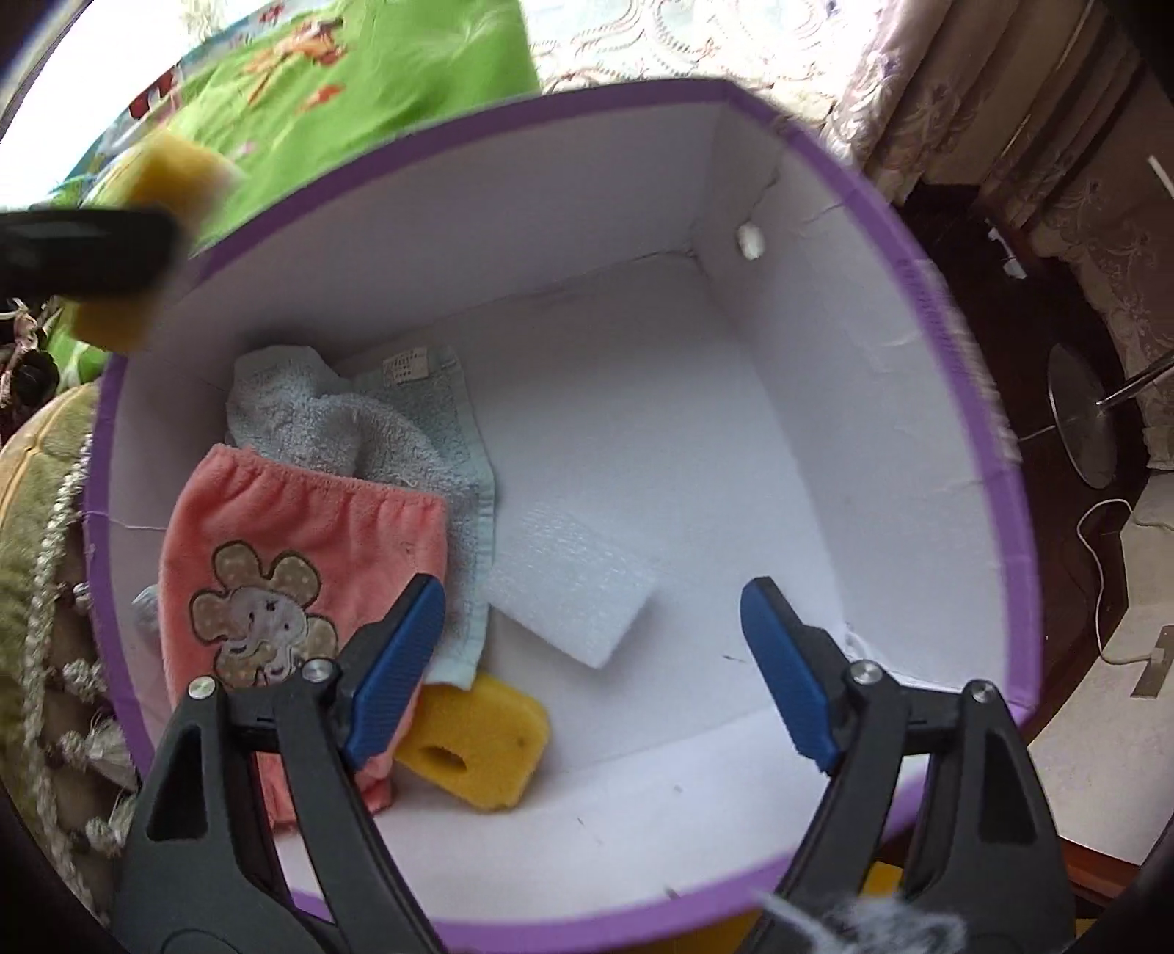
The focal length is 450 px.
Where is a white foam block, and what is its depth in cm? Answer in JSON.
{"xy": [564, 581], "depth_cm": 17.9}
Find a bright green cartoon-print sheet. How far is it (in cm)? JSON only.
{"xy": [312, 127], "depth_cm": 15.5}
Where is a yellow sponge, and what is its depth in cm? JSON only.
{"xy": [478, 743], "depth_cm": 15.6}
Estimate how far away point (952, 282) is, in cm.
84.4
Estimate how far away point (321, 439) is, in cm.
17.3
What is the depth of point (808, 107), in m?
0.70
